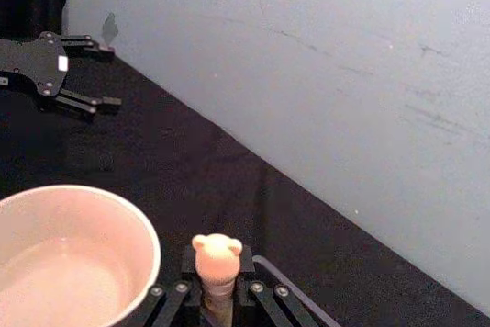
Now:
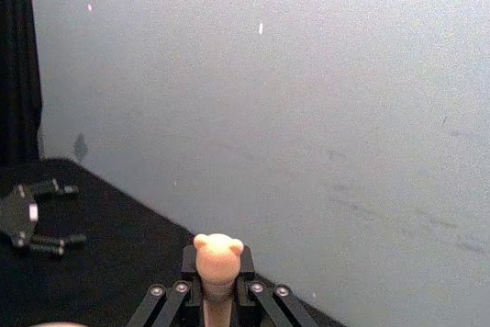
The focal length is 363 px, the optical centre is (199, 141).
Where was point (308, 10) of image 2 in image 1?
out of view
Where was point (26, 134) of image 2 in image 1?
[50, 8]
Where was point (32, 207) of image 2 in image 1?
[62, 57]
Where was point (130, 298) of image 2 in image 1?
[156, 183]
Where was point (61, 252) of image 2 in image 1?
[92, 110]
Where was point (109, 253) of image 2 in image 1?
[135, 137]
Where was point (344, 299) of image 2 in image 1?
[393, 220]
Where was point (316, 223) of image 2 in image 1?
[380, 133]
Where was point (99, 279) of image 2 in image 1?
[123, 160]
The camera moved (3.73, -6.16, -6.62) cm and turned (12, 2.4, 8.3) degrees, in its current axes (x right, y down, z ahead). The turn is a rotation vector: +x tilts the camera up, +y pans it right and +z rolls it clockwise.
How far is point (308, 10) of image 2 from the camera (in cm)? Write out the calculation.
Match in image 1: out of view, so can't triangulate
Depth ≈ 43.8 cm
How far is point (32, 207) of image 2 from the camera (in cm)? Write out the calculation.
Match in image 1: (62, 57)
Lens distortion: small
Without the rotation = (62, 57) rotated by (-12, -2.4, -8.3) degrees = (42, 155)
Disparity in y = 155 − 207 = -52 px
Pixels from centre = 155 − 141 = 14 px
Depth = (focal length × move down − pixels from centre × move ahead) / disparity = (363 × (-6.16) − 14 × (-6.62)) / (-52) = (-2236.08 − (-92.68)) / (-52) = -2143.4 / (-52) = 41.2 cm
